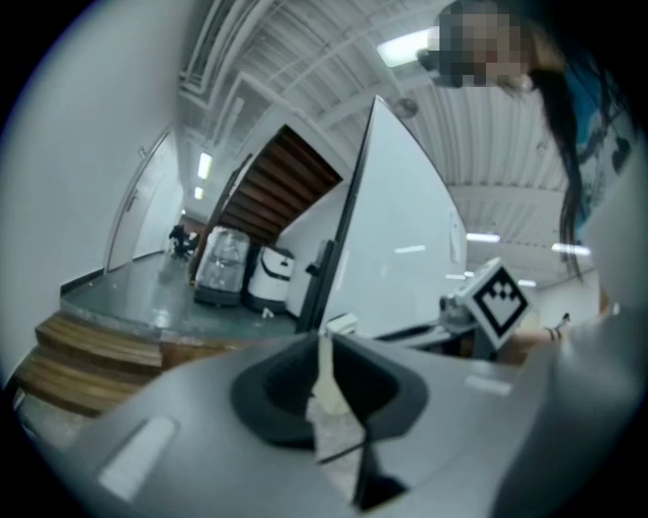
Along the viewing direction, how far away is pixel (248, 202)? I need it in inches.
Looks like 92.2 in.
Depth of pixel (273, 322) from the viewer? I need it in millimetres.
Depth: 1916 mm.
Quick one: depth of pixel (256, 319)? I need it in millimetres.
Close to 1828 mm.
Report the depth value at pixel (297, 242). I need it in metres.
About 2.639 m.
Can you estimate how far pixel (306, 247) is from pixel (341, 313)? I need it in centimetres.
Best guess: 219.0 cm.
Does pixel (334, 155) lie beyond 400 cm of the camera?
Nope.
